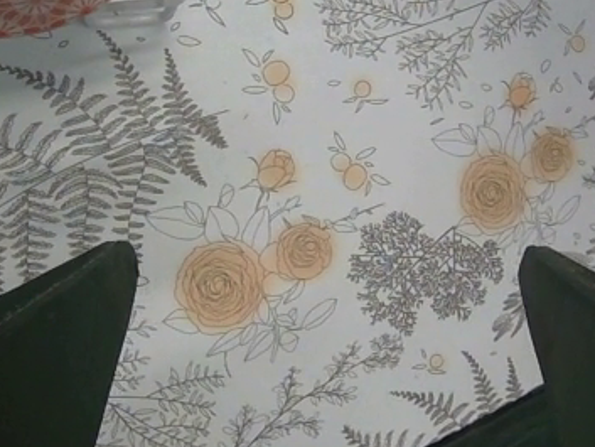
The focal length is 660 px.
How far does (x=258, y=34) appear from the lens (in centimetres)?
29.5

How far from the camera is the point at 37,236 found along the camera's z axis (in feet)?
0.896

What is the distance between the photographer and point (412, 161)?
1.054 feet

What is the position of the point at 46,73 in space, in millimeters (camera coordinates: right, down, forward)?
(-102, -61, 270)

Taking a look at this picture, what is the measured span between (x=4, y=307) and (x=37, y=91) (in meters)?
0.185

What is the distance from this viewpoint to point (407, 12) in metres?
0.316

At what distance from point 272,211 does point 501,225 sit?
0.123 meters

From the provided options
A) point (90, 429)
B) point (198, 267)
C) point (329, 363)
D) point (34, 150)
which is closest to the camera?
point (90, 429)

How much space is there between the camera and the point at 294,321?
30.8 centimetres

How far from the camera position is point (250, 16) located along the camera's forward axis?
0.293 meters

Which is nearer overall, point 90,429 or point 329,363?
point 90,429

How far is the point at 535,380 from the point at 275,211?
16.9 centimetres

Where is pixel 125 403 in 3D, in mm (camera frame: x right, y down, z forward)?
(-72, 76, 287)

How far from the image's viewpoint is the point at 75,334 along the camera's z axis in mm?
122

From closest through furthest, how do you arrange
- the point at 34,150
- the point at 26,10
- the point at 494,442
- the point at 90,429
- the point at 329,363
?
1. the point at 90,429
2. the point at 26,10
3. the point at 34,150
4. the point at 329,363
5. the point at 494,442

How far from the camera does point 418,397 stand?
33.0 centimetres

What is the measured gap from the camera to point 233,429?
302mm

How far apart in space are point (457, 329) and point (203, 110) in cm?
16.6

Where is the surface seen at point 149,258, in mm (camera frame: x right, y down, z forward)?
(-63, 15, 287)

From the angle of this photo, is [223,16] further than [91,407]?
Yes

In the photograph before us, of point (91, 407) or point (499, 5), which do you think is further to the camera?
point (499, 5)

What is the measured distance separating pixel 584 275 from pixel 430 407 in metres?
0.229

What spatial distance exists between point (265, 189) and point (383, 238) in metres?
0.063
